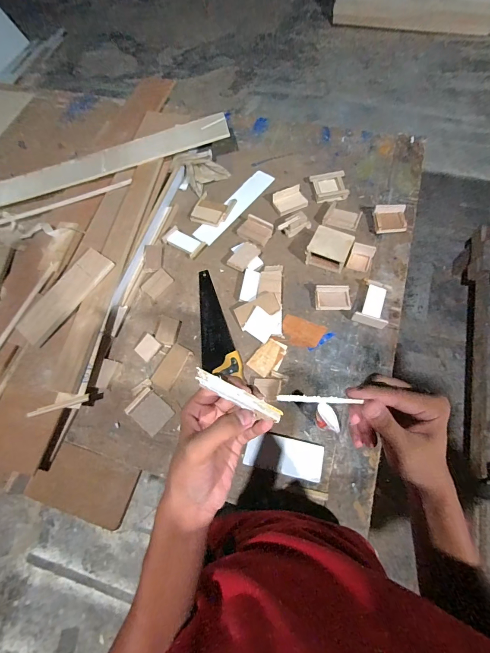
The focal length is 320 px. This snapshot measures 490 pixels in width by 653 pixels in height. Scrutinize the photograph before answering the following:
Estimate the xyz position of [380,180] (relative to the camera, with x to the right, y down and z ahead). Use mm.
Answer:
(425, -456, 1005)

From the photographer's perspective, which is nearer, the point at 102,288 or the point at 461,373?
the point at 102,288

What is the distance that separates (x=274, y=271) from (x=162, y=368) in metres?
0.395

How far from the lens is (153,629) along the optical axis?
29.4cm

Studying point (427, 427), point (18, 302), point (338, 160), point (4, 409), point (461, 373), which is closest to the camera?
point (427, 427)

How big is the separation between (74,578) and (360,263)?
163.4 centimetres

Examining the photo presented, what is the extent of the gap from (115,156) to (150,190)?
0.192 metres

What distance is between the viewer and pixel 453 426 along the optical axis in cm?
144.8

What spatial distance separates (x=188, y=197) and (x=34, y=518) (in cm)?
153.9

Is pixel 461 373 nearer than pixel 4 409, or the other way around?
pixel 4 409

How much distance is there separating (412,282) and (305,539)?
174.2cm

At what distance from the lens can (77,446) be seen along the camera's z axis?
2.464 ft

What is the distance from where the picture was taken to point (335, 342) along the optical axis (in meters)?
0.809

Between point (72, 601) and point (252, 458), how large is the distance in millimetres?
1223

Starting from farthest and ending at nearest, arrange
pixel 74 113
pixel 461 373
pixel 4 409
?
1. pixel 461 373
2. pixel 74 113
3. pixel 4 409

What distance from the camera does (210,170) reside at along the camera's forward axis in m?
1.063

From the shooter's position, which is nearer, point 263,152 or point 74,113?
point 263,152

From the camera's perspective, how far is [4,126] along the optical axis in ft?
3.895

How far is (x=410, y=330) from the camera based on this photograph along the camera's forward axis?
1690mm

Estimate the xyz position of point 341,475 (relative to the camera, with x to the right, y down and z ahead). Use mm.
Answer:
(208, 322, 691)

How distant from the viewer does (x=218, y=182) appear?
1.055m

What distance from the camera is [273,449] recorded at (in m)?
0.697

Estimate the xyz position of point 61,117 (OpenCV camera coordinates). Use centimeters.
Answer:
(-69.5, -79.1, 121.0)
